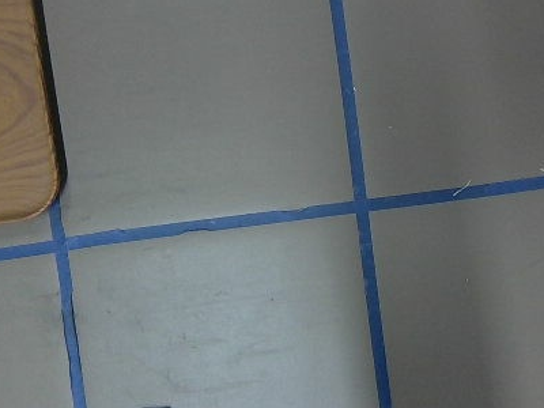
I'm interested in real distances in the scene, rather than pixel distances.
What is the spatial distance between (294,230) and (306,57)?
137 millimetres

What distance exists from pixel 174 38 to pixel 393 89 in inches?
6.97

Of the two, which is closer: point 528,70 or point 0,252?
point 528,70

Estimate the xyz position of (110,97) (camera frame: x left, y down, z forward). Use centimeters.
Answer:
(12.7, -8.5, 50.6)

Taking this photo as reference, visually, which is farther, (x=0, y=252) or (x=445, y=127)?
(x=0, y=252)

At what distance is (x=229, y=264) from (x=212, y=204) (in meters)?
0.05

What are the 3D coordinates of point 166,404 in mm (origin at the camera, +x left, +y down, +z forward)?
(83, 160, 511)

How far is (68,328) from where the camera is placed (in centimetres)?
51.5

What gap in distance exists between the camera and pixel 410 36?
48.5cm

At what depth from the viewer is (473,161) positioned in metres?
0.48

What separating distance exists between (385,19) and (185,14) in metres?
0.16

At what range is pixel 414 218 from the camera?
49.0cm

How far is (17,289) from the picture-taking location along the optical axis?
1.696 ft

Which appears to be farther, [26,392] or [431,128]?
[26,392]

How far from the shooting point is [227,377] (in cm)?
50.6

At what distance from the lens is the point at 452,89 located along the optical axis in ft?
1.59

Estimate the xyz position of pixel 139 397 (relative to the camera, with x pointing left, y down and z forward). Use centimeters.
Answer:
(10.5, 15.4, 51.3)

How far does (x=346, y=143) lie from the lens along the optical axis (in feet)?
1.61

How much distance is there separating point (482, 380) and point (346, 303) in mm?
123

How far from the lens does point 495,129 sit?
1.583ft

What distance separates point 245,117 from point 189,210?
8.6 cm
